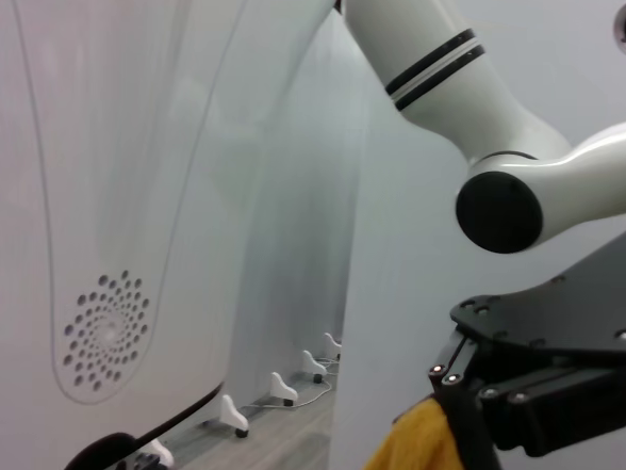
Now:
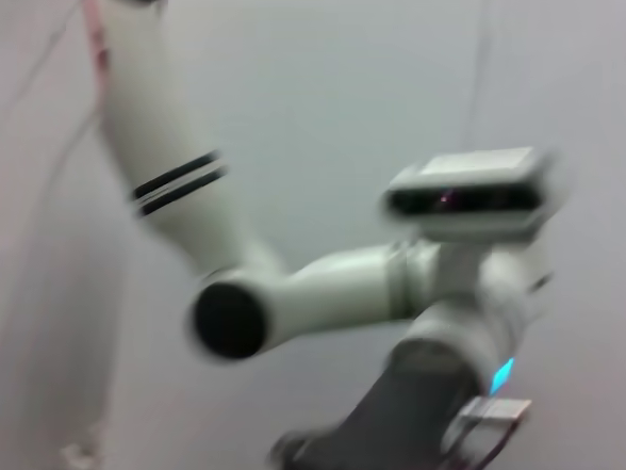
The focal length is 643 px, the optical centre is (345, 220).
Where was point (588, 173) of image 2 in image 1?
out of view
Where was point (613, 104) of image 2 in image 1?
out of view
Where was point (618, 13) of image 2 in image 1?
out of view
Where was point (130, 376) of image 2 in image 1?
[351, 292]
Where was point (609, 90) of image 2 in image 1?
out of view
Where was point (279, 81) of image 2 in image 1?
out of view
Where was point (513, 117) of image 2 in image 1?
out of view
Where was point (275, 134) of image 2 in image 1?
[500, 42]
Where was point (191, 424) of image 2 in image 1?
[408, 343]
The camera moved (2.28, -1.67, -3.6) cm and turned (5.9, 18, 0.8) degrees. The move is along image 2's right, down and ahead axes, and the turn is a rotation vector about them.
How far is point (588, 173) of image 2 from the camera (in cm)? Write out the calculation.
In image 1: out of view, so can't triangulate
Depth ≈ 78.6 cm
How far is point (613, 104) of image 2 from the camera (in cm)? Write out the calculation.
In image 1: out of view, so can't triangulate
Depth ≈ 78.8 cm
